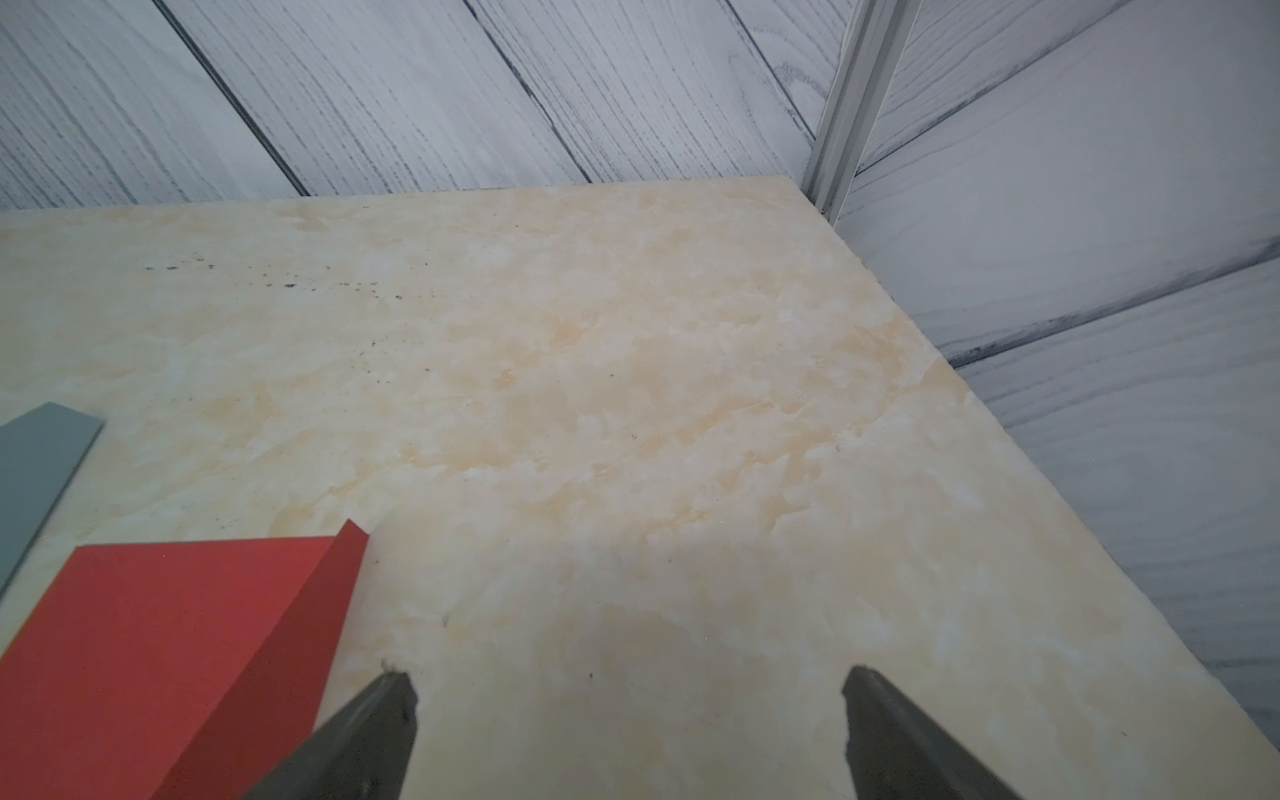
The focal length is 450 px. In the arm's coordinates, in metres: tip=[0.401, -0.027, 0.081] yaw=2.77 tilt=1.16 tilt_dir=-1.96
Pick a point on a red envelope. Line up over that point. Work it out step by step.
Red envelope: pixel (160, 624)
Where the gripper would land: (623, 733)
Offset right in the image ≈ -0.149 m
Offset up in the image ≈ 0.022 m
Image right, in the arm's axes = (cos(yaw), sin(yaw)) = (cos(2.77), sin(2.77)) = (-0.932, 0.363)
Image up, in the arm's axes = (-sin(yaw), cos(yaw)) = (-0.363, -0.932)
Move = offset right × image right + offset up × image up = -0.149 × (-0.932, 0.363) + 0.022 × (-0.363, -0.932) = (0.131, -0.075) m
Goal = tip + move = (0.401, -0.027) + (0.131, -0.075) = (0.532, -0.102) m
Distance to move = √(0.131² + (-0.075)²) = 0.151 m
Lined up before moving (within 0.02 m)? 0.151 ≥ 0.02, so no
